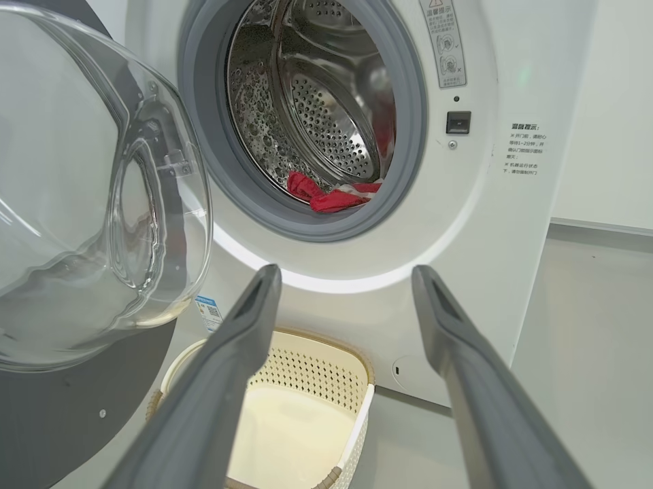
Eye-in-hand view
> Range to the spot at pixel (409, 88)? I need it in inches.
12 in
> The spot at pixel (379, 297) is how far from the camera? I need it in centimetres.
43 cm
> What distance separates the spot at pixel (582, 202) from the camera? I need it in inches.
31 in
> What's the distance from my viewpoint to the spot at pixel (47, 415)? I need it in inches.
9 in
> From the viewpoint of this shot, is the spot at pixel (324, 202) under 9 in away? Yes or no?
No
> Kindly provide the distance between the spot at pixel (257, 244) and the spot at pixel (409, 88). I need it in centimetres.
31 cm
